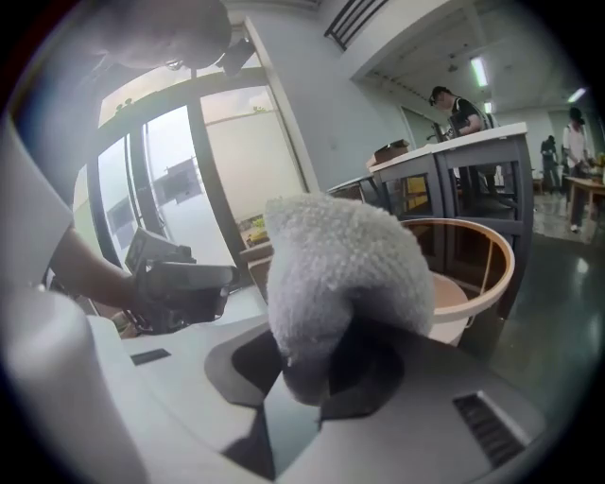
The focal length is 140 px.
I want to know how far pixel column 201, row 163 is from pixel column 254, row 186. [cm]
66.5 centimeters or so.
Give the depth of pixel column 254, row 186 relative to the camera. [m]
Depth: 1.575 meters.
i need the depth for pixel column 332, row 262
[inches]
About 2.6 inches from the camera.
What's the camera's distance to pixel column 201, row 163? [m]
It's roughly 1.256 meters from the lens.
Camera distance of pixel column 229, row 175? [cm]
Its depth is about 144.0 centimeters.
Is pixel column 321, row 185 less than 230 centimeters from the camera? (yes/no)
Yes.
